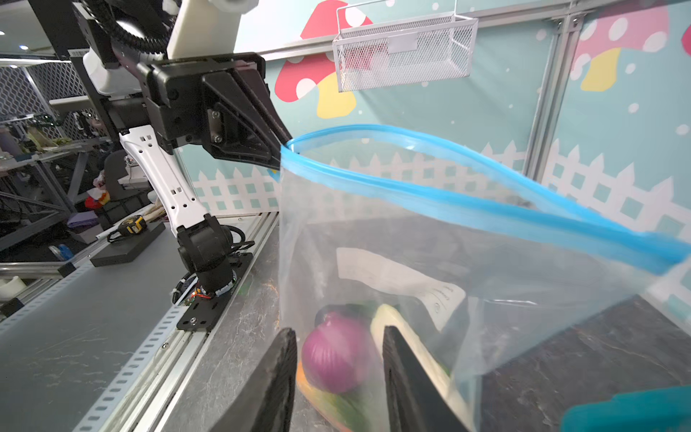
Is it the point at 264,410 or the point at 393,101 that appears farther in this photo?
the point at 393,101

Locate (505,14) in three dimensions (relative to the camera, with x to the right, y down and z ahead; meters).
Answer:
(0.351, -0.380, 0.512)

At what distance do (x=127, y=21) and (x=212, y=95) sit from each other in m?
0.109

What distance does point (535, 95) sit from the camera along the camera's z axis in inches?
23.26

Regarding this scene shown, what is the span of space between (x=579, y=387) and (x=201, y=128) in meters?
0.497

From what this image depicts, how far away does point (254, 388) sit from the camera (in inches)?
2.55

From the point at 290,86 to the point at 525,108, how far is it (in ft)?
1.959

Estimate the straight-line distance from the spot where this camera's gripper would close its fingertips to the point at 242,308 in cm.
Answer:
43.9

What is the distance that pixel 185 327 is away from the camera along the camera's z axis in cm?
43.6

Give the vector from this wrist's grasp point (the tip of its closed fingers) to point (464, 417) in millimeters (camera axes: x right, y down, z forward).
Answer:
(145, 177, 184)

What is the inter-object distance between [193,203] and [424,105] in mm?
570

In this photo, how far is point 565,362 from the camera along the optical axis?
12.53 inches

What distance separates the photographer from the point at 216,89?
174 millimetres

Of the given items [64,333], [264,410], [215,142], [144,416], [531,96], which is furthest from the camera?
[531,96]

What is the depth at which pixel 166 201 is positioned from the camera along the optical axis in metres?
0.430

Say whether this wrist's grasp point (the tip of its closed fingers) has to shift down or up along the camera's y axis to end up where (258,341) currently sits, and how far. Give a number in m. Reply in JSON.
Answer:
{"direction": "down", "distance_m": 0.160}

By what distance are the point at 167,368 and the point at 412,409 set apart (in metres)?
0.479

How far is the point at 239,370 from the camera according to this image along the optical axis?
36.5cm

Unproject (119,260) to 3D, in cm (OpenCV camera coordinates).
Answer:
(-58.5, 13.6, 64.1)

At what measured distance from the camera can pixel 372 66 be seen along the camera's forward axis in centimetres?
46.4

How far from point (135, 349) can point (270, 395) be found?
0.521m

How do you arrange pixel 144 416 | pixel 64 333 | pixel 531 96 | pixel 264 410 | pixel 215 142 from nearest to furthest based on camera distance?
pixel 264 410, pixel 215 142, pixel 144 416, pixel 64 333, pixel 531 96

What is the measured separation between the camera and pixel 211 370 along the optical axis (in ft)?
1.217

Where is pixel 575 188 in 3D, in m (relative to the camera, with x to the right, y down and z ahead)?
(0.532, -0.037, 0.546)

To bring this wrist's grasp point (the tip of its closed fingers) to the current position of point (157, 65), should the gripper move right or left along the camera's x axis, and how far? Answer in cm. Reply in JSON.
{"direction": "left", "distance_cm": 12.5}

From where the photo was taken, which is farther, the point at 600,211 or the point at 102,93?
the point at 600,211
